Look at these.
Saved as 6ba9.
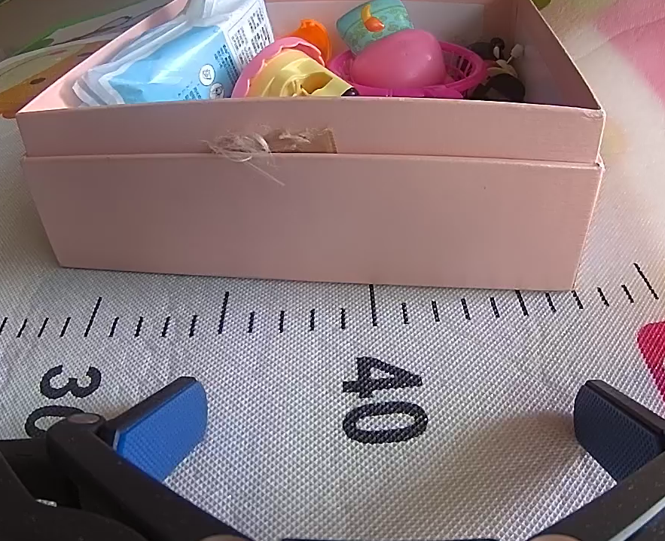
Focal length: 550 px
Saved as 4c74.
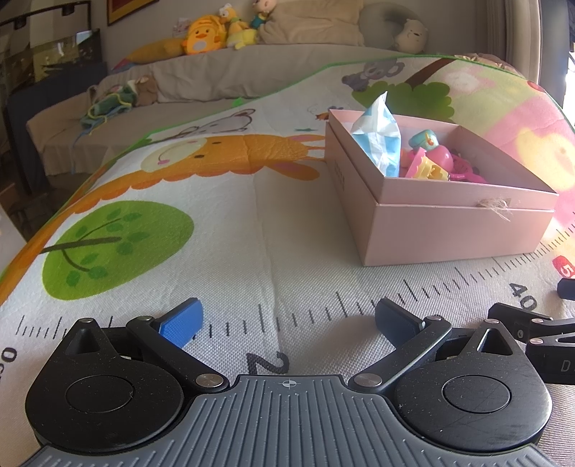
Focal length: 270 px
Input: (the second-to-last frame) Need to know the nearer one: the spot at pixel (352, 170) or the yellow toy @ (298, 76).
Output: spot at pixel (352, 170)
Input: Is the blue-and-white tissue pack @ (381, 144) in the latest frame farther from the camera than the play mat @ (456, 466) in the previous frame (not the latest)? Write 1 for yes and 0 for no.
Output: 1
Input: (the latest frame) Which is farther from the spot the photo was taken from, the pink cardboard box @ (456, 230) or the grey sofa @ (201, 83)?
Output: grey sofa
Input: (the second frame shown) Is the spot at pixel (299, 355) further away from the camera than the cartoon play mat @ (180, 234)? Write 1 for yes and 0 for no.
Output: 0
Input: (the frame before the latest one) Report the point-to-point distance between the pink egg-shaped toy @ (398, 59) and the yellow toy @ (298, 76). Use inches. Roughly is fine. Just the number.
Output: 2
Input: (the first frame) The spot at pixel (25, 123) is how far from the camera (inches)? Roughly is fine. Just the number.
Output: 7
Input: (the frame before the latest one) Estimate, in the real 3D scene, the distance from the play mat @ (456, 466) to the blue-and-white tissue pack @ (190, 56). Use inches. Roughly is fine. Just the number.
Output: 8
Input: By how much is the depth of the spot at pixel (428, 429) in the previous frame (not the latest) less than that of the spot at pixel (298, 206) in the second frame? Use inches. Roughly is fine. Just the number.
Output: 4
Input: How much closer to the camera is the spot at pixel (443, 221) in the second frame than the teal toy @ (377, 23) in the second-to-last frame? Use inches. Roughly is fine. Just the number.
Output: 4
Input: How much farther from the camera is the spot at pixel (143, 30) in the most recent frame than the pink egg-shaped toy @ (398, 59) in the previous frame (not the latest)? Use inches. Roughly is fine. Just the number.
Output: 42
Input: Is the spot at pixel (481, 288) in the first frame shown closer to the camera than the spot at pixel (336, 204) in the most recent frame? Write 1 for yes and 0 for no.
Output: 1
